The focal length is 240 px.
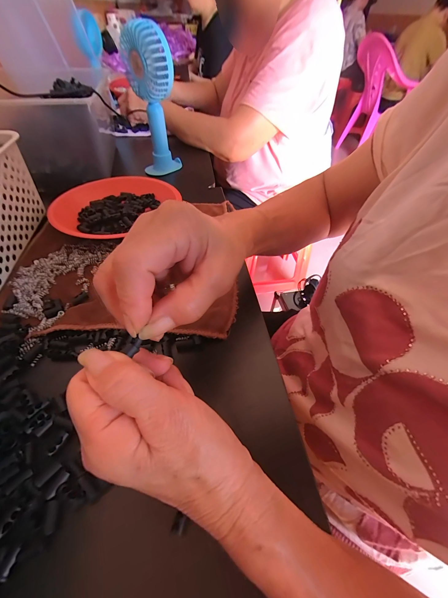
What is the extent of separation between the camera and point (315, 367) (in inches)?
11.38

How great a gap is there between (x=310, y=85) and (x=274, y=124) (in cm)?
11.3

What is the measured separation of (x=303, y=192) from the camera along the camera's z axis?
1.026ft

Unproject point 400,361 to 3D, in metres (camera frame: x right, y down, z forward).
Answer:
(0.123, 0.044, 0.171)

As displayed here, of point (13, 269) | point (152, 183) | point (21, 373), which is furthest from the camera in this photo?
point (152, 183)

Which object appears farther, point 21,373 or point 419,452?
point 21,373

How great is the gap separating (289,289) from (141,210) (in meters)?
0.62

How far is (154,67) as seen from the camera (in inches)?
15.92

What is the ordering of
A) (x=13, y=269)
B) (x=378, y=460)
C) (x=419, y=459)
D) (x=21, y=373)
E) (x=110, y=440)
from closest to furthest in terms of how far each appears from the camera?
1. (x=110, y=440)
2. (x=419, y=459)
3. (x=378, y=460)
4. (x=21, y=373)
5. (x=13, y=269)

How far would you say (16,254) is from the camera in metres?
0.33

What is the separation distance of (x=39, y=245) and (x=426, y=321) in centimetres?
46.6

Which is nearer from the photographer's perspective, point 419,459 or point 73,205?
point 419,459

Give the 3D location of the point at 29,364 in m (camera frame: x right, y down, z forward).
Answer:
(-0.193, 0.065, 0.244)

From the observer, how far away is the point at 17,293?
0.29m

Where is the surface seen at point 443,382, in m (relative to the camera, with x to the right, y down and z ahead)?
(0.131, 0.050, 0.146)

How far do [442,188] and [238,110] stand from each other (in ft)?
1.93

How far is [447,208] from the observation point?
167 millimetres

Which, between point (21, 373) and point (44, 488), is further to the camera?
point (21, 373)

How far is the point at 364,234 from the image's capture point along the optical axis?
0.22 meters

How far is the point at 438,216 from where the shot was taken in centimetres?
17.0

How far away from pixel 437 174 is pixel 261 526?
0.26 meters

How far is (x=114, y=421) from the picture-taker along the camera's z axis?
0.12 meters

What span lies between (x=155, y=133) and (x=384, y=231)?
1.622 ft
